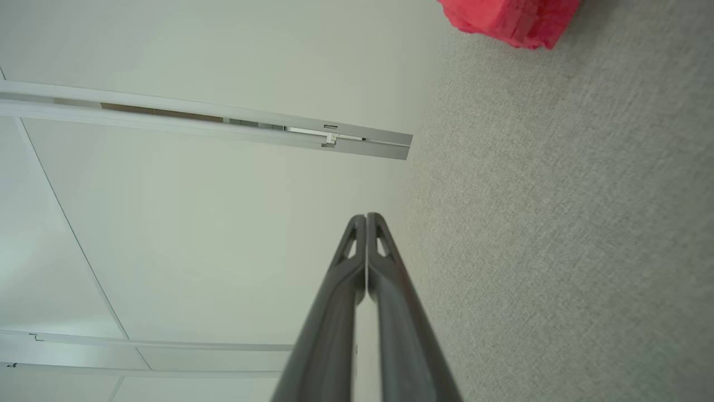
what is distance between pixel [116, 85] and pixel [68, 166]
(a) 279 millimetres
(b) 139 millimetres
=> a
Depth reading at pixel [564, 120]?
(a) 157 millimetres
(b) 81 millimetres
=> a
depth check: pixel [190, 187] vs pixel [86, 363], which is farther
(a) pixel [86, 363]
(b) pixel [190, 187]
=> a
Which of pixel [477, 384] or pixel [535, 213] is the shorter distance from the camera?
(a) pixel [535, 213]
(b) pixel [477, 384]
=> a
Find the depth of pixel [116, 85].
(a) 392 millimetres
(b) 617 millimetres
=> b
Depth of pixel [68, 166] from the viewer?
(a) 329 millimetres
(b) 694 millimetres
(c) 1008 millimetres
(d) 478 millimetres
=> b
